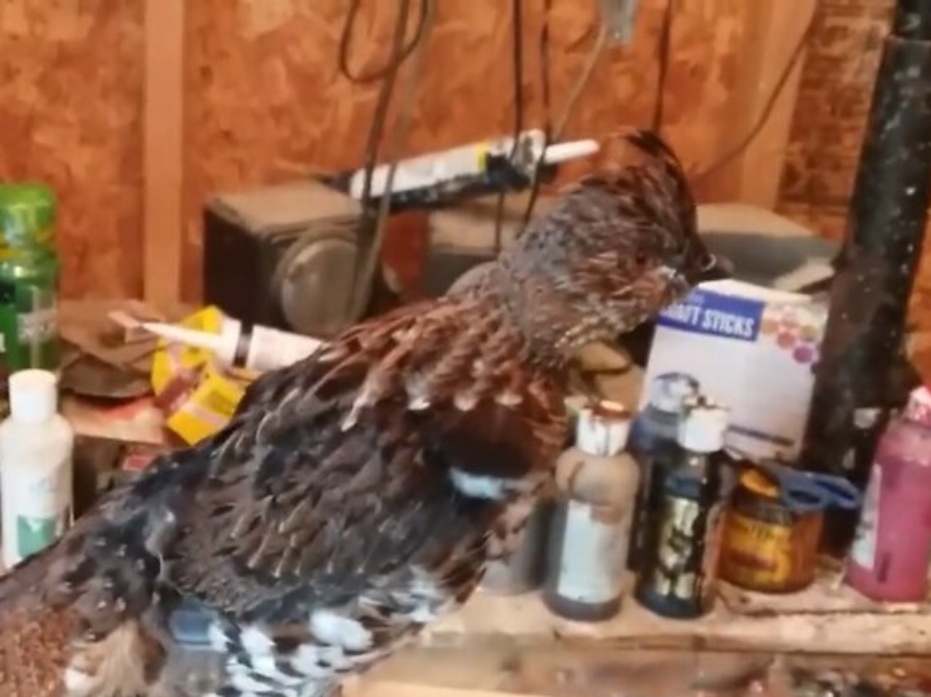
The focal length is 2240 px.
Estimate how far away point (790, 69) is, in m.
1.506
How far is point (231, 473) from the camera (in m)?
0.972
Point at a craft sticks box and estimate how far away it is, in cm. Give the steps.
Location: (752, 329)
Opposite edges: (747, 454), (753, 207)
Size in the image = √((753 - 747)² + (454 - 207)²) = 247 px
Real size ≈ 14.4 cm
Distance from the camera = focal length · real size / size in the image = 2240 · 14.4 / 247 = 130.6 cm
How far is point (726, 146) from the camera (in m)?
1.539
